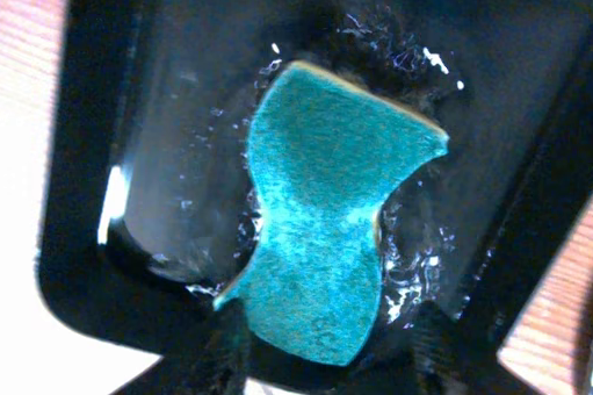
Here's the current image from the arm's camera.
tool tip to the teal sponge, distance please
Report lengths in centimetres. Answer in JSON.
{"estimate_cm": 5.2}
